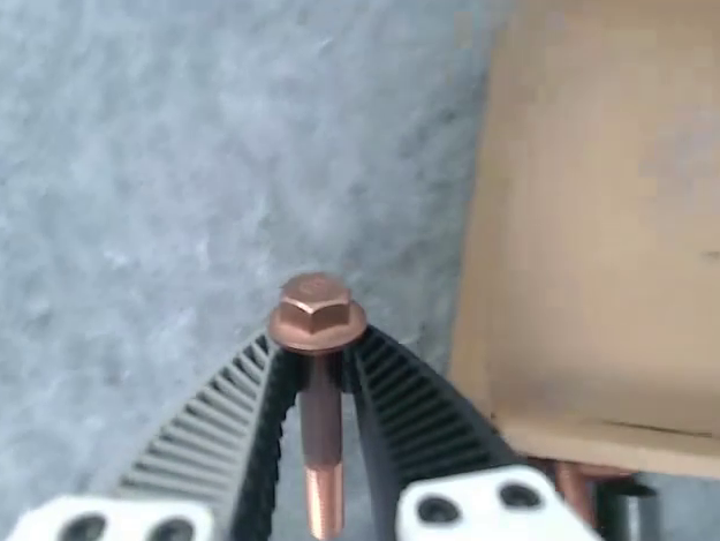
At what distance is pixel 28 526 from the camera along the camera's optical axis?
6.6cm

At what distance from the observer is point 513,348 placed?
6.21 inches

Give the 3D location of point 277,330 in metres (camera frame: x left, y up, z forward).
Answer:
(0.018, -0.013, 0.114)

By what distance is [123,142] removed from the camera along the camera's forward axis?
0.147m

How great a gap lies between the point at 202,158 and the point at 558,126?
108 millimetres

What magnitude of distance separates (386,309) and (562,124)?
3.15 inches

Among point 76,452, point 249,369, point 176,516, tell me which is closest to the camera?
point 176,516

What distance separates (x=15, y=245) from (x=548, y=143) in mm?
158

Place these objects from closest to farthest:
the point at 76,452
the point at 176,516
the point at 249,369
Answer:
the point at 176,516, the point at 249,369, the point at 76,452

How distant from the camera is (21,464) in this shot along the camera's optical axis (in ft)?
0.461

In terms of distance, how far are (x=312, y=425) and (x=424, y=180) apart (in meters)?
0.078

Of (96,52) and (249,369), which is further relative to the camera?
(96,52)

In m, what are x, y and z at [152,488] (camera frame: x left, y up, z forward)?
(0.032, -0.033, 0.079)

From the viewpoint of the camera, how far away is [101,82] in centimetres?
14.7

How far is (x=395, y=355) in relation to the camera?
109mm

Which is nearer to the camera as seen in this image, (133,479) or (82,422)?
(133,479)

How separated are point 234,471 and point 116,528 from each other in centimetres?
1.8

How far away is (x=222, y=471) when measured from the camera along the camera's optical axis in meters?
0.081

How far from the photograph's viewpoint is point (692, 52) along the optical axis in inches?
6.42

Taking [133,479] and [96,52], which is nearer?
[133,479]

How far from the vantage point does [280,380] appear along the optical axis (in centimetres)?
10.6

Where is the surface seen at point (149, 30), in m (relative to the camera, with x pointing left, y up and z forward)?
(0.059, 0.068, 0.148)

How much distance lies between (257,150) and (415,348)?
0.074m
